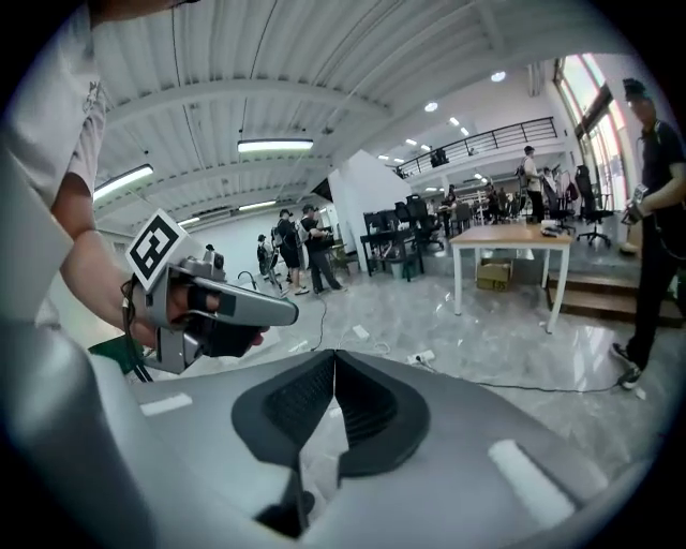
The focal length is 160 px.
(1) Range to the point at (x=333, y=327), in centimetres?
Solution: Around 187.6 centimetres
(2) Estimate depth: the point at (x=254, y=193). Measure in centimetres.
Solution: Around 422.9 centimetres
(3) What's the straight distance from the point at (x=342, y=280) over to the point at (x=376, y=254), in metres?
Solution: Around 0.935 metres
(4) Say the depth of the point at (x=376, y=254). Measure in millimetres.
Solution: Around 3371 millimetres
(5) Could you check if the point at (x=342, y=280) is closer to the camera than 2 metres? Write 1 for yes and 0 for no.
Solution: 0
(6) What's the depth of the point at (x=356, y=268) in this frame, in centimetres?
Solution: Around 393.8 centimetres
